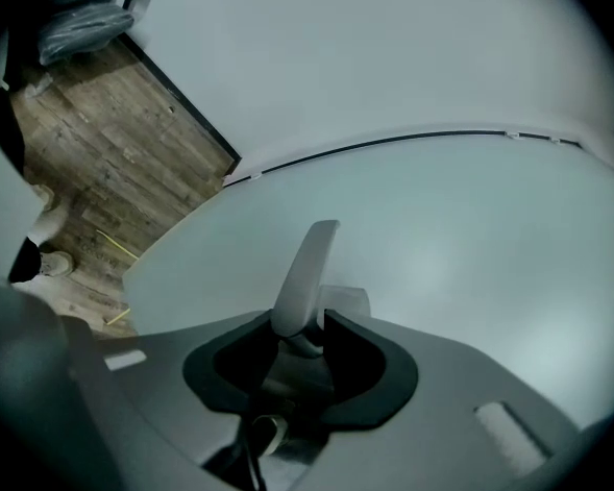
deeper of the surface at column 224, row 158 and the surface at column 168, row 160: the surface at column 224, row 158
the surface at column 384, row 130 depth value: 0.53 m
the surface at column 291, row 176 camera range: 0.69 m
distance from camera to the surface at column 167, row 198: 0.68 m
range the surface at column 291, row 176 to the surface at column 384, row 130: 0.46 m
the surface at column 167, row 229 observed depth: 0.72 m
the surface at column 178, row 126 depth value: 0.61 m
